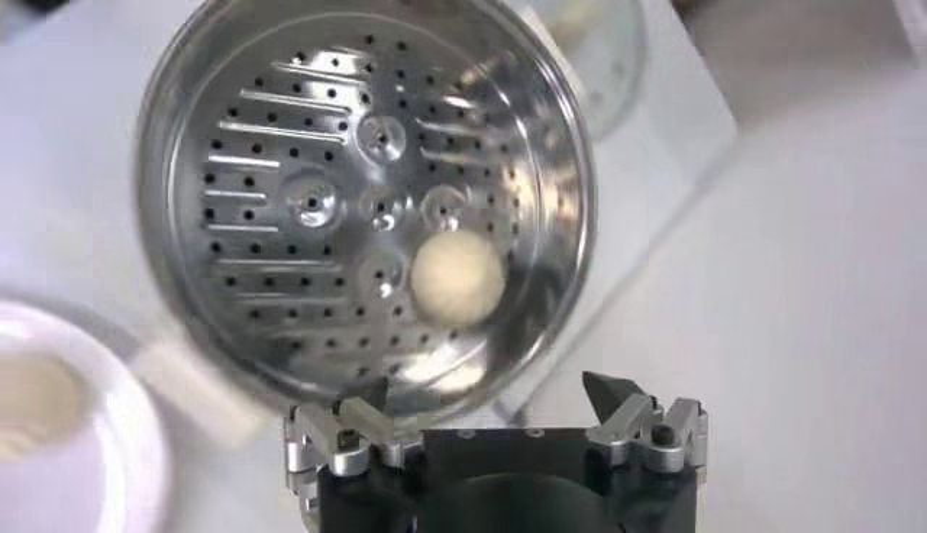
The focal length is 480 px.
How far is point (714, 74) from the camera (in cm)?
98.0
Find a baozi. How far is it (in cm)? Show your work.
Position in the image: (458, 275)
Edges: (441, 326), (473, 232)
Apparent size = sqrt((473 - 441)^2 + (326 - 232)^2) = 99 px
Actual size: about 7.7 cm
Depth = focal length * actual size / apparent size = 480 * 7.7 / 99 = 37.3 cm
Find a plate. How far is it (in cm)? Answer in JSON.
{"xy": [87, 448], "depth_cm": 40.9}
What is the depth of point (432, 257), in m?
0.368
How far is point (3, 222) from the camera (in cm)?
38.9
